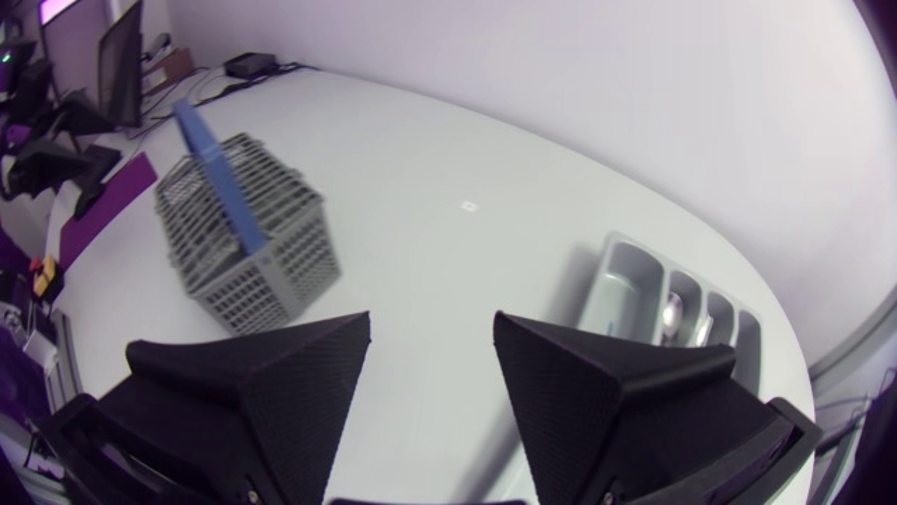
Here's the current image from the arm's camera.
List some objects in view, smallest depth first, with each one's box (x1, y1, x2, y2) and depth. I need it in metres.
- gray plastic basket: [156, 133, 339, 335], 0.256 m
- metal spoon: [662, 292, 684, 341], 0.295 m
- gray cutlery tray: [579, 233, 761, 393], 0.348 m

